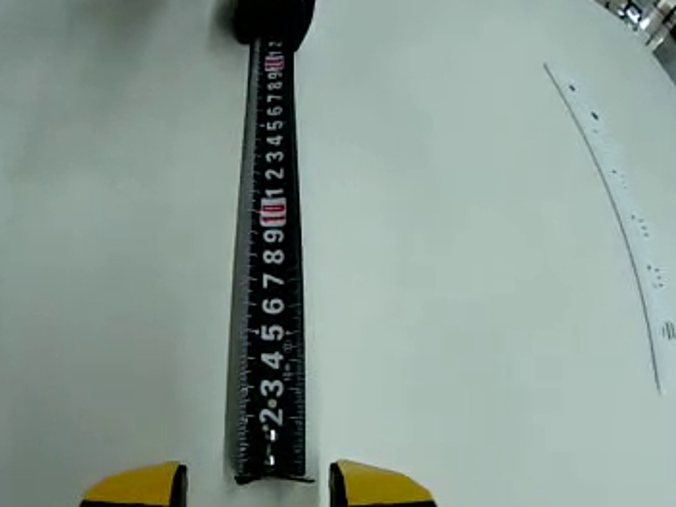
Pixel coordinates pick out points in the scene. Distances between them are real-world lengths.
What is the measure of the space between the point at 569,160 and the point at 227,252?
0.264 meters

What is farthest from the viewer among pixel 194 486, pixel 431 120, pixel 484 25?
pixel 484 25

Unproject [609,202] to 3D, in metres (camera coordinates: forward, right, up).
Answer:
(0.275, 0.222, 0.043)

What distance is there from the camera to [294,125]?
0.610 ft

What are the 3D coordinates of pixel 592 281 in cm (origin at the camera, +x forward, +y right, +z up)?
(22.9, 16.8, -1.5)

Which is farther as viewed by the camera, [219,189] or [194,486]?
[219,189]

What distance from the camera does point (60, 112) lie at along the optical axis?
0.170m

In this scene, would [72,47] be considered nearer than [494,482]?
No

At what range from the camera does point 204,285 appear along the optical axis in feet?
0.512

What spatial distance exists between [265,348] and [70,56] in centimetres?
21.3

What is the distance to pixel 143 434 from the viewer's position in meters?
0.125

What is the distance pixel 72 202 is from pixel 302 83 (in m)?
0.141

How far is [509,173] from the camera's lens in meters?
0.241

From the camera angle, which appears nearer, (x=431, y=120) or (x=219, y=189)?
(x=219, y=189)

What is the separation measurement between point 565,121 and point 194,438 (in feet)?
1.160

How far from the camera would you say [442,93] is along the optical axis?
256 millimetres

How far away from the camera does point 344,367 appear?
15.9cm

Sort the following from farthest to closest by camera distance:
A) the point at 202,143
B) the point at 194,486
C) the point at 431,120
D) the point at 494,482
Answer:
the point at 431,120 → the point at 202,143 → the point at 494,482 → the point at 194,486

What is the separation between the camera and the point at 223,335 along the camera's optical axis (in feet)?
0.493

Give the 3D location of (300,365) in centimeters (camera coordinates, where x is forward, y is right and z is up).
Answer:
(13.6, -1.2, -3.9)

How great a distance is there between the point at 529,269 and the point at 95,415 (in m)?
0.223

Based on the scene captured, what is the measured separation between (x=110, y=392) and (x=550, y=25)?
57.9 centimetres

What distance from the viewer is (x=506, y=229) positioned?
21.9cm
